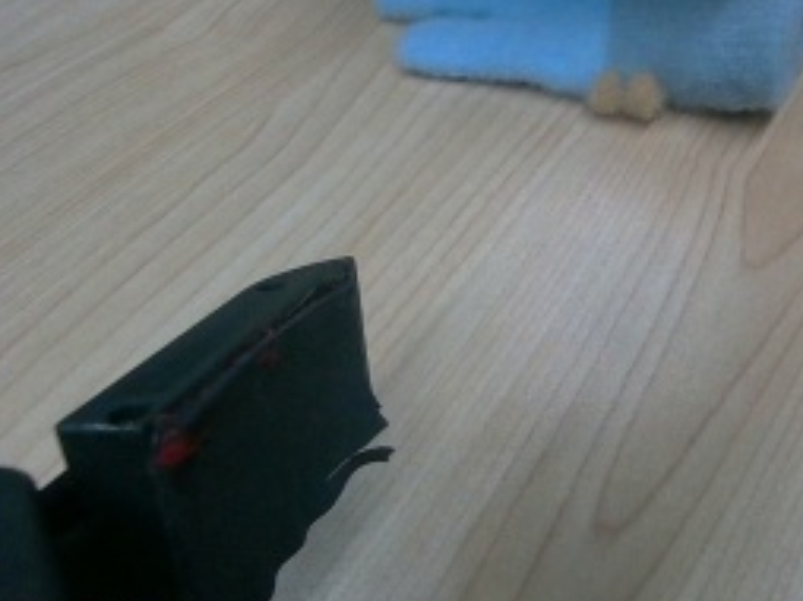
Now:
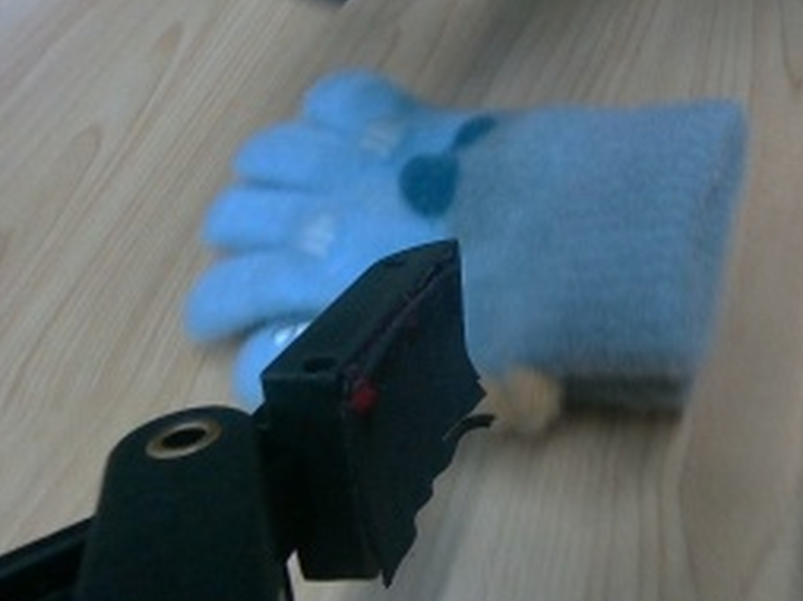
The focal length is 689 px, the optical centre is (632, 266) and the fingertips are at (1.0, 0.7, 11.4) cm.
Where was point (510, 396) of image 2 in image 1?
[627, 92]
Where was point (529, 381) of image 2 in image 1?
[646, 83]
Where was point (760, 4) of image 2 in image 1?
out of view
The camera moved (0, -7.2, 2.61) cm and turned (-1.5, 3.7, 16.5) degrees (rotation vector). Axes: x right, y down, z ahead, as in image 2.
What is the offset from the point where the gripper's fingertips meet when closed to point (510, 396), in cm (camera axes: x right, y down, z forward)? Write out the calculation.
In image 1: (627, 92)
Lens distortion: small
With the camera's turn undone = (627, 92) rotated by (1.5, -3.7, -16.5) degrees = (530, 87)
Parallax in y = 87 - 396 = -309 px
Pixels from centre = 87 - 266 = -179 px
Depth = (focal length × move down - pixels from centre × move ahead) / parallax = (689 × (-7.2) - (-179) × 2.61) / (-309) = (-4960.8 - (-467.19)) / (-309) = -4493.61 / (-309) = 14.5 cm
Right of the camera = (x - centre x) × depth / focal length = (510 - 632) × 14.5 / 689 = -2.6 cm
Down from the camera = (y - centre y) × depth / focal length = (396 - 266) × 14.5 / 689 = 2.7 cm
From the fingertips = (right, down, depth) - fingertips = (-2.6, 2.7, 14.5) - (1.0, 0.7, 11.4) = (-3.6, 2.0, 3.1) cm
Would closing now pinch that exact spot? no
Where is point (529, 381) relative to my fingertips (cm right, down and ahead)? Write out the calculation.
In image 1: (646, 83)
Lens distortion: small
With the camera's turn undone = (646, 83) rotated by (1.5, -3.7, -16.5) degrees = (546, 73)
Parallax in y = 73 - 381 = -308 px
Pixels from centre = 73 - 266 = -193 px
Depth = (focal length × move down - pixels from centre × move ahead) / parallax = (689 × (-7.2) - (-193) × 2.61) / (-308) = (-4960.8 - (-503.73)) / (-308) = -4457.07 / (-308) = 14.5 cm
Right of the camera = (x - centre x) × depth / focal length = (529 - 632) × 14.5 / 689 = -2.2 cm
Down from the camera = (y - centre y) × depth / focal length = (381 - 266) × 14.5 / 689 = 2.4 cm
From the fingertips = (right, down, depth) - fingertips = (-2.2, 2.4, 14.5) - (1.0, 0.7, 11.4) = (-3.2, 1.7, 3.1) cm
Would closing now pinch that exact spot? no
